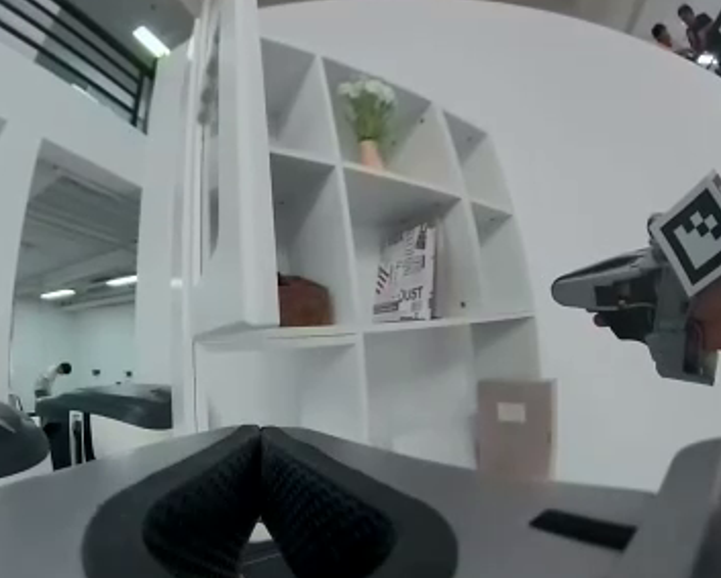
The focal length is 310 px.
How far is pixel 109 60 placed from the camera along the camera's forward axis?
1.53m

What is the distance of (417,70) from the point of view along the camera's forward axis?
55.27 inches

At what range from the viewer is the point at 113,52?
5.138 feet

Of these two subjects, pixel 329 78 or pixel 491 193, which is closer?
pixel 329 78

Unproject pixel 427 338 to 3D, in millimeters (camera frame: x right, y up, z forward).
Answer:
(246, -176, 1162)

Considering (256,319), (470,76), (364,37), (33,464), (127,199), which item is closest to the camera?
(256,319)

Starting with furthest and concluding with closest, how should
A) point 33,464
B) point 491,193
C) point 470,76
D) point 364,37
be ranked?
point 364,37, point 470,76, point 491,193, point 33,464

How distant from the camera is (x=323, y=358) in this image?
613mm

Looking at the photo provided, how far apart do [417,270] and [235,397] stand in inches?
33.01

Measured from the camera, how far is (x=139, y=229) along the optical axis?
1.67 metres

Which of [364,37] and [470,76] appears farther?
[364,37]

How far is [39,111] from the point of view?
2.926 ft

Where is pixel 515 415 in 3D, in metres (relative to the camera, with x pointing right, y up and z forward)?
(0.471, -0.366, 0.903)

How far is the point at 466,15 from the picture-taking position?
1.44 m

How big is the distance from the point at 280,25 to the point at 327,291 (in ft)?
7.03

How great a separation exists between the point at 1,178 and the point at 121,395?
1.20 metres

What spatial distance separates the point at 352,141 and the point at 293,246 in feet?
1.10

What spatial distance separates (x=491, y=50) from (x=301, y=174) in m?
1.47

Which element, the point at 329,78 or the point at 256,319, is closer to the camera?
the point at 256,319

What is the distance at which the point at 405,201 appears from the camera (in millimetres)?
798

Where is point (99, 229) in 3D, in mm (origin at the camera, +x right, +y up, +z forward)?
(-2782, 650, 2506)

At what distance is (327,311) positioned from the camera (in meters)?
0.56

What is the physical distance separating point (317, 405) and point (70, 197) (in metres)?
2.80
